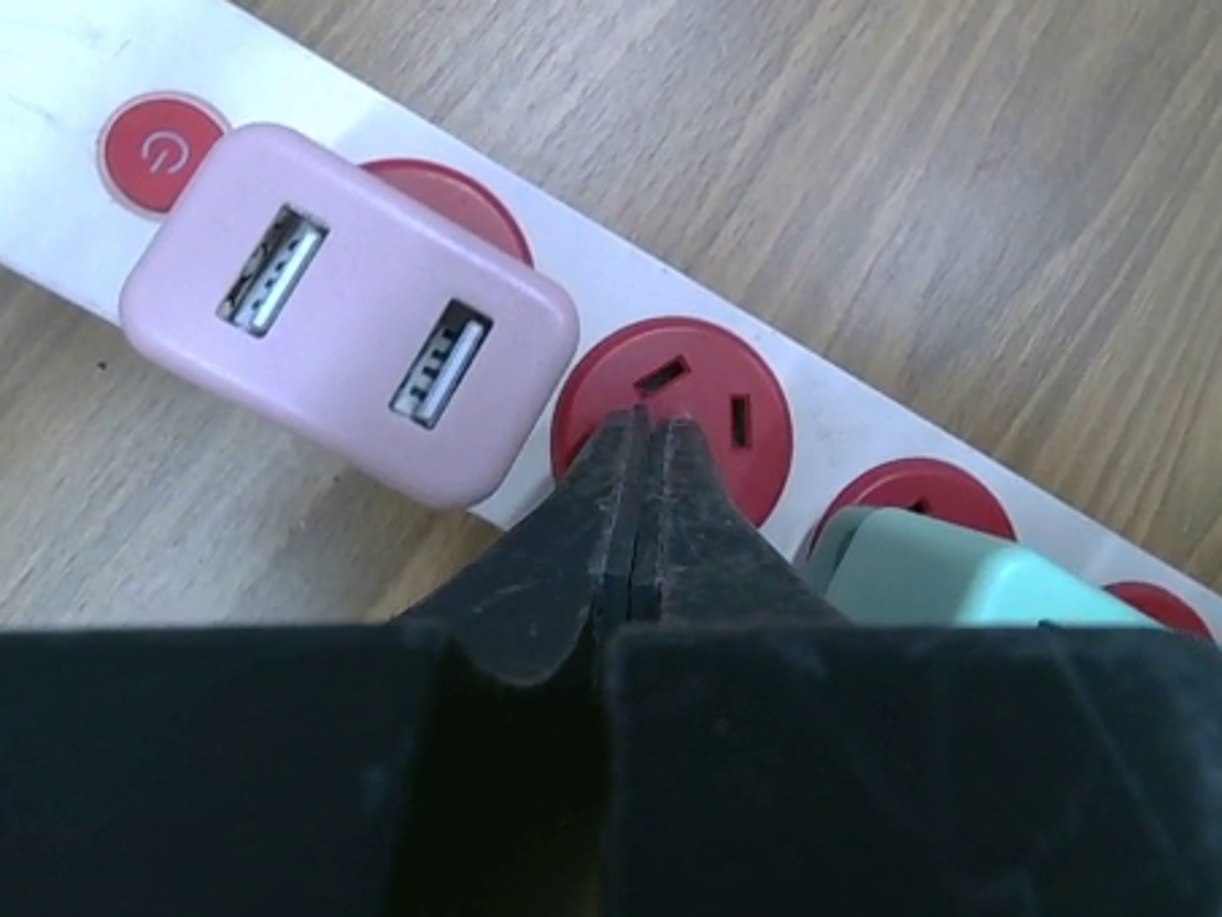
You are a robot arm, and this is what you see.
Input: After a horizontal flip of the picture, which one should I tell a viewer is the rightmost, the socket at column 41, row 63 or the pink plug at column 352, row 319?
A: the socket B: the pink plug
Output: A
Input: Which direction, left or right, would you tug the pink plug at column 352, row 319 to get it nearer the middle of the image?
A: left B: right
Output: B
